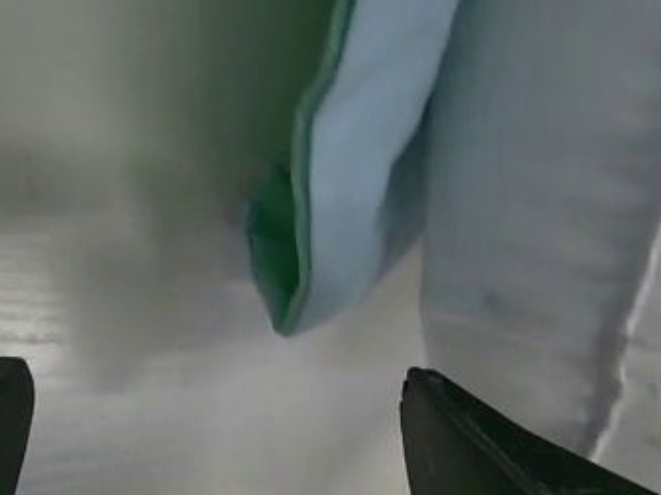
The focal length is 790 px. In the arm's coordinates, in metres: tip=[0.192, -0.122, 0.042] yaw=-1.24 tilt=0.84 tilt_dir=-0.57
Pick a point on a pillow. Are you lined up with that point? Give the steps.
Pillow: at (333, 217)
Where the gripper would land if lowered vertically: (120, 326)
Error right in the image: about 0.013 m
Error up in the image: about 0.034 m
Image right, in the arm's axes = (cos(yaw), sin(yaw)) = (cos(-1.24), sin(-1.24)) = (0.325, -0.946)
Image up, in the arm's axes = (-sin(yaw), cos(yaw)) = (0.946, 0.325)
Move = error right * image right + error up * image up = 0.013 * (0.325, -0.946) + 0.034 * (0.946, 0.325) = (0.036, -0.001) m
New position = tip + move = (0.192, -0.122) + (0.036, -0.001) = (0.228, -0.123) m
Distance to move = sqrt(0.036^2 + (-0.001)^2) = 0.036 m
Lined up (within 0.02 m)? 0.036 >= 0.02, so no
